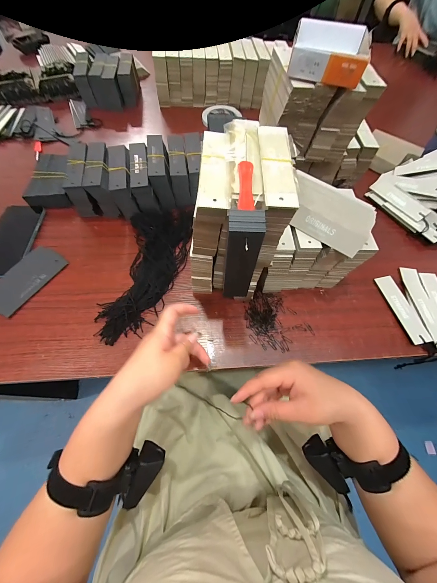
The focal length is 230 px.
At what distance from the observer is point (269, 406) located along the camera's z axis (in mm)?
267

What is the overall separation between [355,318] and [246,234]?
30.5cm

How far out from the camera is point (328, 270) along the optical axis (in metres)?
0.38

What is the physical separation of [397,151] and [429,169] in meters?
0.10

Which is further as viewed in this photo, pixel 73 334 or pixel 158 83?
pixel 158 83

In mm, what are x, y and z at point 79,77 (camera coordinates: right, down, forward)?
(-350, -540, 585)

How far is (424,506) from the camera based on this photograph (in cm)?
25.4

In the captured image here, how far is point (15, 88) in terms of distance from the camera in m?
0.61

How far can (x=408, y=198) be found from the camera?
497mm

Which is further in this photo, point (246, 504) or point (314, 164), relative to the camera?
point (314, 164)

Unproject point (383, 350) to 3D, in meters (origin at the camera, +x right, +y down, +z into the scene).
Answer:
(0.270, 0.097, 0.380)

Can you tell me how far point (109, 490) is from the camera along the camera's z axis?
24.5 cm

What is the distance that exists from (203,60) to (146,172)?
0.42m

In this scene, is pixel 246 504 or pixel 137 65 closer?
pixel 246 504

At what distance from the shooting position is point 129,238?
18.32 inches

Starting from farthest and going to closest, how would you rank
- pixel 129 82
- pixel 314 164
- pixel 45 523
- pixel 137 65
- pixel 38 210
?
pixel 137 65
pixel 129 82
pixel 38 210
pixel 314 164
pixel 45 523

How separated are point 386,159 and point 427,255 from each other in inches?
10.50

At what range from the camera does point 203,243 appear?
0.29 meters

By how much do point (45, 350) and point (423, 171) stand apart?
80.5 cm

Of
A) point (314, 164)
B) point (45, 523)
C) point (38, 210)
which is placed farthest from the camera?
point (38, 210)

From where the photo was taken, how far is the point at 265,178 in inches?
9.26

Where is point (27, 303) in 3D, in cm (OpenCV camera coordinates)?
(-31.7, 2.0, 38.5)

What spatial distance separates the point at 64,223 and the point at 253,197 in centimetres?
41.7
